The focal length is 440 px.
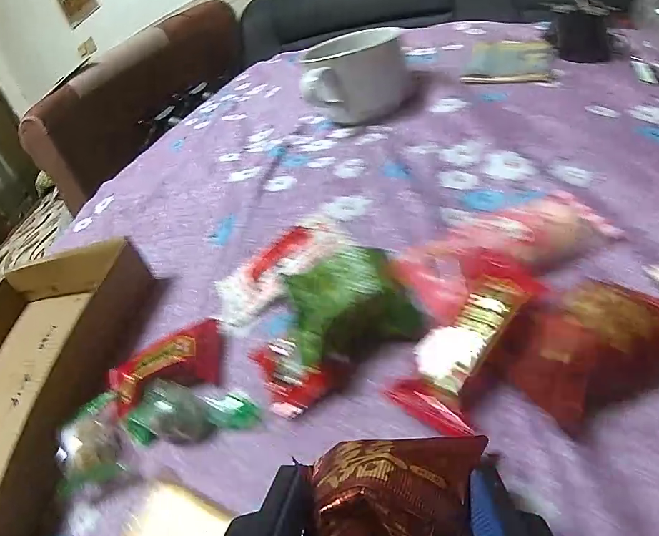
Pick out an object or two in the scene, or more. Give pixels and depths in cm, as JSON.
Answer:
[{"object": "dark red foil snack packet", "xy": [389, 510], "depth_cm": 9.4}]

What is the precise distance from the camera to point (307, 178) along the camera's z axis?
0.960 feet

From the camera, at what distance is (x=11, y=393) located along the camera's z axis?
0.254 metres

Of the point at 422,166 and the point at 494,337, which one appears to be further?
the point at 422,166

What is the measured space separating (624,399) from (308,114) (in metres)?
0.364

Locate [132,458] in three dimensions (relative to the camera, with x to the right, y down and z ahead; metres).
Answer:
(-0.095, 0.082, 0.176)

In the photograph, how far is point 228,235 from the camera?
27.8 centimetres

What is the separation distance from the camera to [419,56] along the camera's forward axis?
1.451 ft

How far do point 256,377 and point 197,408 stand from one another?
1.15 inches

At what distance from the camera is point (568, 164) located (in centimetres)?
21.9

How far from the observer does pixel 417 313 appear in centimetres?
16.1

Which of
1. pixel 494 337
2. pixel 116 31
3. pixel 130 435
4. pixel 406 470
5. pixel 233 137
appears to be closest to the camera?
pixel 406 470

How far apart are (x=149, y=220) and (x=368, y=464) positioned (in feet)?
1.004

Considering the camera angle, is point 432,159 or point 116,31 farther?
point 116,31

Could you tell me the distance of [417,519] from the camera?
93mm

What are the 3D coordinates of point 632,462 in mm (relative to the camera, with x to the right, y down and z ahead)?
(93, 56, 101)

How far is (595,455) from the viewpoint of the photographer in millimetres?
109

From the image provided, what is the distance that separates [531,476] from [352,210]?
0.170m
